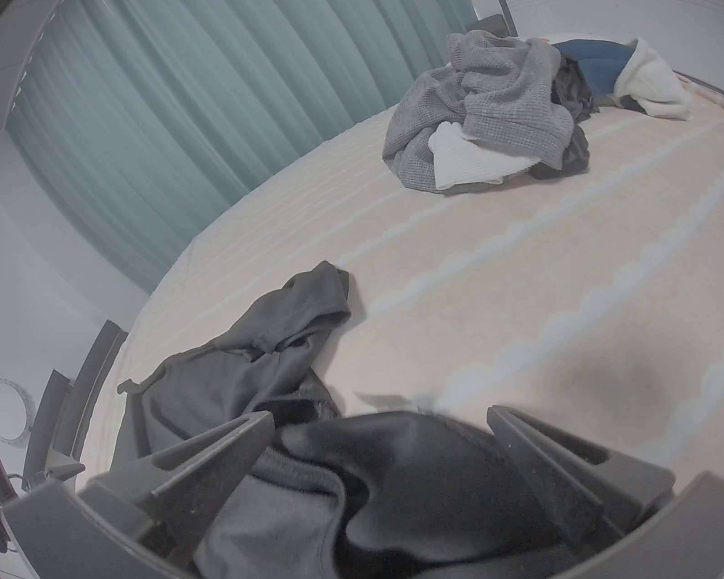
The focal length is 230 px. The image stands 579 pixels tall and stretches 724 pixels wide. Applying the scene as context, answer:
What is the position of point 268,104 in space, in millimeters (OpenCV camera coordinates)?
(-524, -1018, 1048)

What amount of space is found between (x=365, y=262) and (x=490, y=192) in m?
0.134

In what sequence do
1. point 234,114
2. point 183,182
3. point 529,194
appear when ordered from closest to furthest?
point 529,194, point 234,114, point 183,182

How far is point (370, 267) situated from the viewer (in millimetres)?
203

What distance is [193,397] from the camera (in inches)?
8.06

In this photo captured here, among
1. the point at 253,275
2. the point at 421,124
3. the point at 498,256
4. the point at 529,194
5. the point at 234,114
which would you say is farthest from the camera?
the point at 234,114

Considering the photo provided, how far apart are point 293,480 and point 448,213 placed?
0.229 m

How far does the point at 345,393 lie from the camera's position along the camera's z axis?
0.449 ft

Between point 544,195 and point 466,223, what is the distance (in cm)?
7.5

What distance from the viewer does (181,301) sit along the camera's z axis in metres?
0.489

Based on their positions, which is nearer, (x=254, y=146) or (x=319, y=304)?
(x=319, y=304)

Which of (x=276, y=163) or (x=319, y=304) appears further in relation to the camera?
(x=276, y=163)

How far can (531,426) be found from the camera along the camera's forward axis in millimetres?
65

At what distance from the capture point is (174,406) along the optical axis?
21.6 cm

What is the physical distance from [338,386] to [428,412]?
0.060m

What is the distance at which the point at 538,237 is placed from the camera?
13.6 centimetres

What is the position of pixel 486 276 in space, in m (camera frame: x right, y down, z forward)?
(0.080, -0.009, 0.140)

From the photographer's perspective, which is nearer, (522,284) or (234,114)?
(522,284)

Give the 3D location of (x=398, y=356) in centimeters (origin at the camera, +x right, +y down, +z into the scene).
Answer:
(2.2, 4.0, 13.6)

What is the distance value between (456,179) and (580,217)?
0.111m

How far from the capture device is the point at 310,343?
6.05 inches

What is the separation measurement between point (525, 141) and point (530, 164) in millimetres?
19

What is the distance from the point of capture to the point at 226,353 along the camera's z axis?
0.731ft
